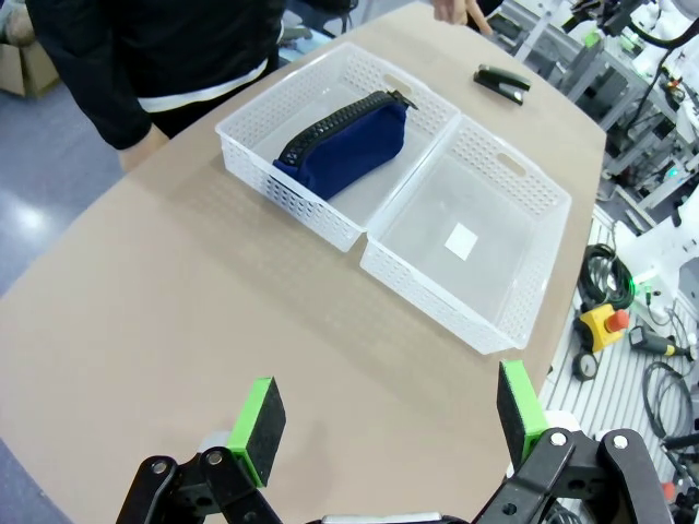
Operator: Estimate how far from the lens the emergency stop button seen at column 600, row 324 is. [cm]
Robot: 64.7 centimeters
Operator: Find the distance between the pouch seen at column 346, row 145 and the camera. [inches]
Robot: 18.5 inches
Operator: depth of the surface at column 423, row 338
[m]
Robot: 0.457 meters
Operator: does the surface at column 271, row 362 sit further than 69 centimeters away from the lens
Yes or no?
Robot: no
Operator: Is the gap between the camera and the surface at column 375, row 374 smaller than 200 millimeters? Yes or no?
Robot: no
